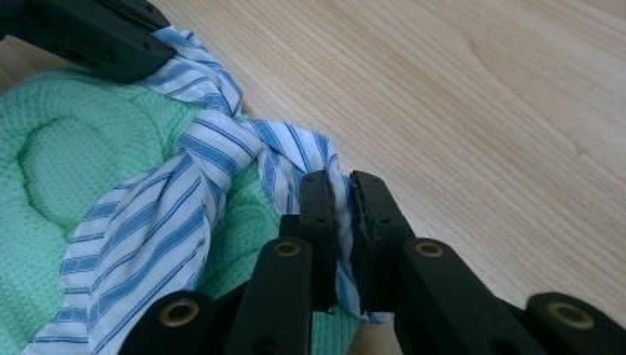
In the real scene, the green quilted bib @ (65, 164) and the spot at (50, 259) are separated by 1.1 in, point to point.
The z-distance from the camera to the green quilted bib @ (65, 164) is 3.8 in.
Between the spot at (118, 238) and the spot at (547, 166), the one lying at greater depth is the spot at (547, 166).
The actual distance between the spot at (118, 238) and the spot at (46, 108) is close to 2.2 in.
The camera sees the spot at (533, 281) at a depth of 4.1 in.
Of the spot at (575, 73) and the spot at (46, 108), the one with the larger depth is the spot at (575, 73).
The segment joining the spot at (575, 73) and the spot at (533, 281) has a length of 3.1 in.
